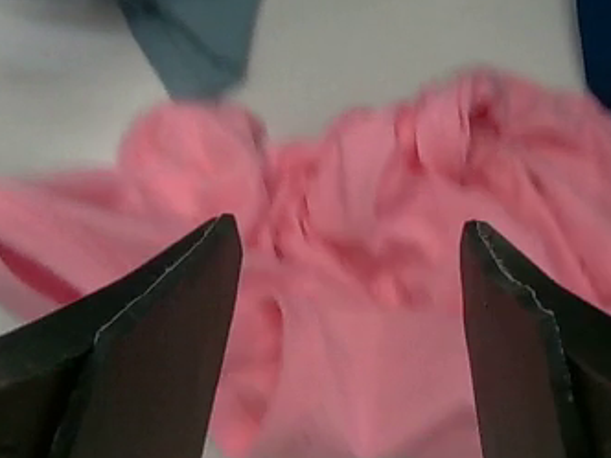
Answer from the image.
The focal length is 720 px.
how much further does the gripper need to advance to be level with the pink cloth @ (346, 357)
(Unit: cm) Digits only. 5.8
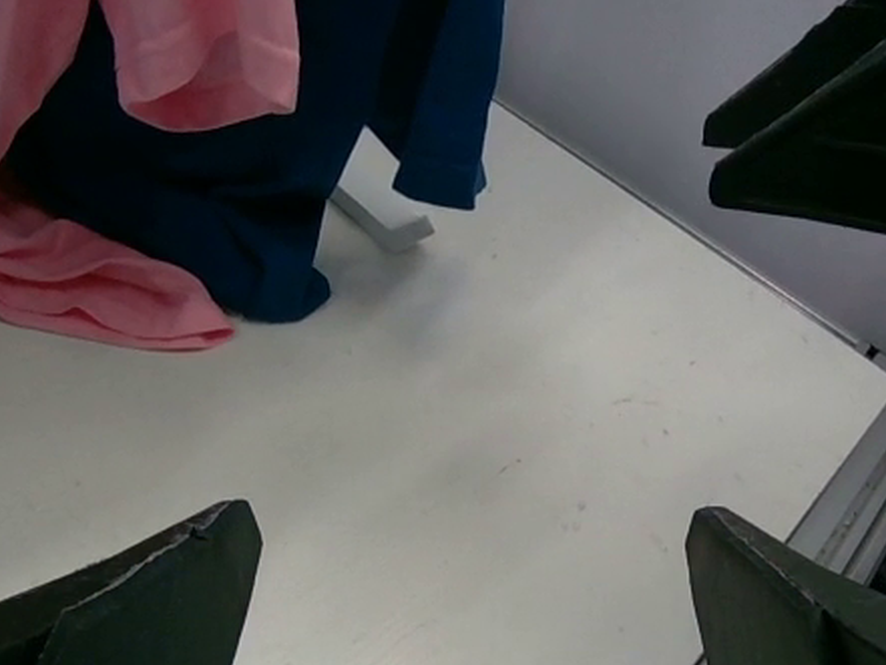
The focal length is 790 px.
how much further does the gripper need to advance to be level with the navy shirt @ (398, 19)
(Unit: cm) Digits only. 35.0
